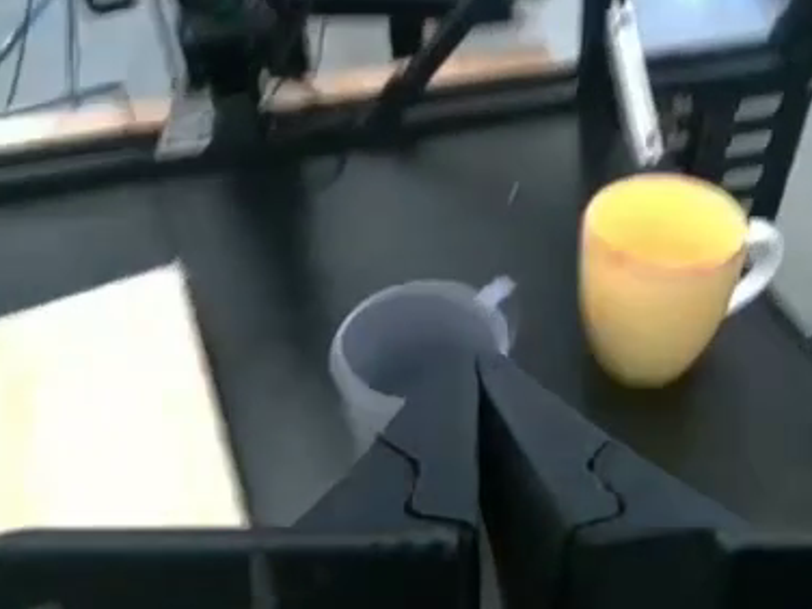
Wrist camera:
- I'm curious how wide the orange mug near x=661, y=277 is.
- Approx. 8.4 centimetres.
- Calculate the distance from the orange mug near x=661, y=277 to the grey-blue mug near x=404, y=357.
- Approx. 14.4 centimetres.
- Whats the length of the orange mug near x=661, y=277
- Approx. 12.8 centimetres.
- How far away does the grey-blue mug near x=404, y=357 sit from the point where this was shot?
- Approx. 39.4 centimetres.
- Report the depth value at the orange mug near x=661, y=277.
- Approx. 36.2 centimetres.
